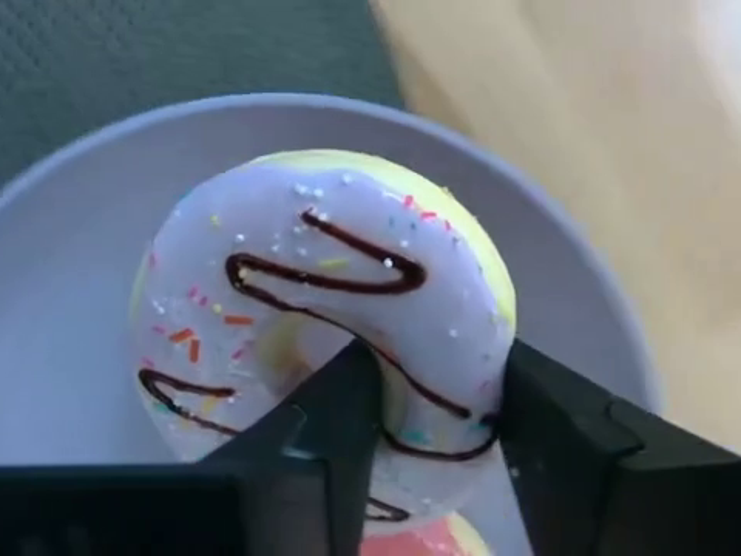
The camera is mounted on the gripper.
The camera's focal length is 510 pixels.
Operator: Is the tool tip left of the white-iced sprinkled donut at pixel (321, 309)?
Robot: No.
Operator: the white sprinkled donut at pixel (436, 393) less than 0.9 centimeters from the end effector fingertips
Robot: No.
